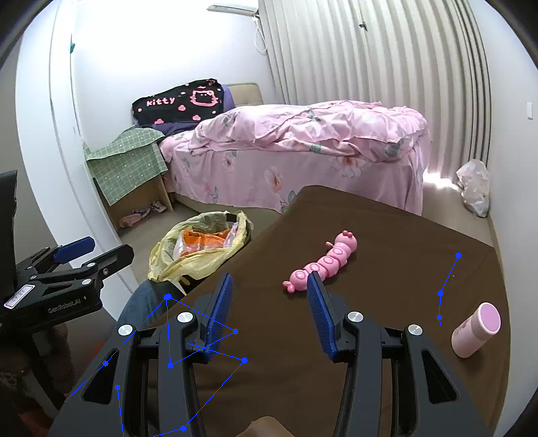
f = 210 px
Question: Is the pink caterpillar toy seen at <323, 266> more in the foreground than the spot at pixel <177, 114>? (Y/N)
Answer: Y

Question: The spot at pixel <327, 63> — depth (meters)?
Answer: ~1.80 m

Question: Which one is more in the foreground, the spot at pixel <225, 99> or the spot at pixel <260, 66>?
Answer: the spot at pixel <225, 99>

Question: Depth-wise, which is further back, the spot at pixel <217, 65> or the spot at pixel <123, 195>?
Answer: the spot at pixel <217, 65>

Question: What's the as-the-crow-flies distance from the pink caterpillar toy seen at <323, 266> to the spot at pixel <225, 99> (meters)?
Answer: ~2.27 m

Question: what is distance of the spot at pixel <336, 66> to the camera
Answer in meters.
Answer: ~1.77 m

